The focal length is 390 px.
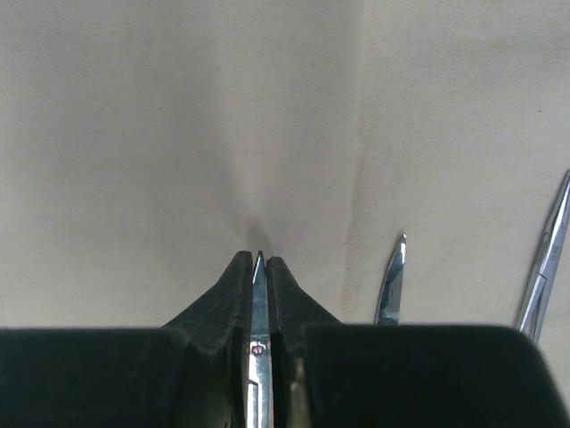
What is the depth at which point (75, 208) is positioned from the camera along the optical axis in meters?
0.148

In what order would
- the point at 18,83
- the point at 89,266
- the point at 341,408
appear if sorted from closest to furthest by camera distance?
the point at 341,408, the point at 18,83, the point at 89,266

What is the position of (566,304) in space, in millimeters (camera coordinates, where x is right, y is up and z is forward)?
(126, -41, 176)

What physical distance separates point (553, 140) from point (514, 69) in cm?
3.2

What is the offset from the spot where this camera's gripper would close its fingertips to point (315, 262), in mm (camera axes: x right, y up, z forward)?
(23, 0, 13)

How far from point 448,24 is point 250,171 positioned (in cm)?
8.4

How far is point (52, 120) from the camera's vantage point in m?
0.135

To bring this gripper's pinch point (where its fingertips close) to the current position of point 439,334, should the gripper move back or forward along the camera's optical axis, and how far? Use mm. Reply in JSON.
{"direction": "back", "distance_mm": 114}

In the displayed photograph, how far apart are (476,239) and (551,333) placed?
0.217 ft

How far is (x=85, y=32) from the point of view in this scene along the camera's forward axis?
0.126m

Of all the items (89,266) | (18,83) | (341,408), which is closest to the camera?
(341,408)

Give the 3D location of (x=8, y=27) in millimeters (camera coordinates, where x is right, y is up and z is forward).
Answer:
(-92, 62, 124)

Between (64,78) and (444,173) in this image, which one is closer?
(64,78)

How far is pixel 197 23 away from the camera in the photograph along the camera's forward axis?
0.127 m

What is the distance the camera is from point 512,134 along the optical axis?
14.7 centimetres

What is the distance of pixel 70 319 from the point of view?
0.166 metres

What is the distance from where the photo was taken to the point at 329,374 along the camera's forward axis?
3.2 cm

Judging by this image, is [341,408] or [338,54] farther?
[338,54]

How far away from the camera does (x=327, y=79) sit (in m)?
0.136

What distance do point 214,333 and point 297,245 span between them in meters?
0.086

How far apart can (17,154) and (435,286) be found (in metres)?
0.177

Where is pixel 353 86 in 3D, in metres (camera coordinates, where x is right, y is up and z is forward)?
(0.024, 0.045, 0.137)

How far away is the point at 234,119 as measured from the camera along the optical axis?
13.9 cm

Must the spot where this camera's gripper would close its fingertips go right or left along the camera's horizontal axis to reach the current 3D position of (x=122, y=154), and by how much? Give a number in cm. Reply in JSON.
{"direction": "left", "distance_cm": 5.1}

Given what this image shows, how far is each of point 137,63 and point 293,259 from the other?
9.4 cm

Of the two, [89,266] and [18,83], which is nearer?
[18,83]

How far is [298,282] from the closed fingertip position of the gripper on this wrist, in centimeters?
2.4
